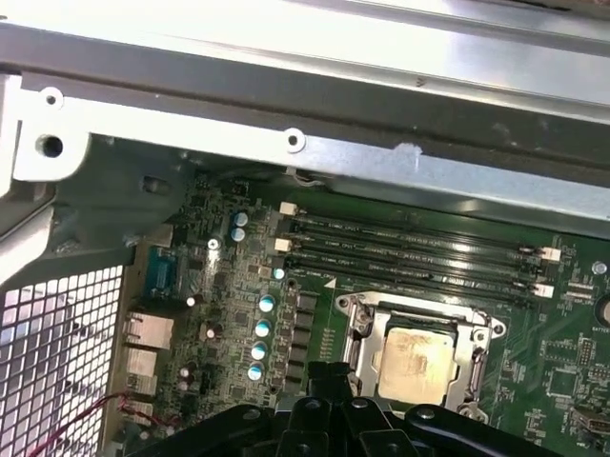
The real-world distance between the cpu at column 416, row 356 and pixel column 437, row 342 is approximately 14 millimetres.
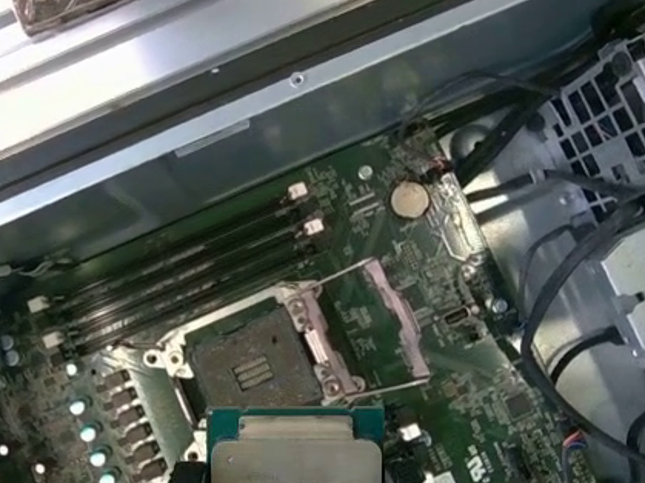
The real-world distance between the cpu cover at column 402, row 317 and pixel column 390, row 66 is approximately 156 millimetres.
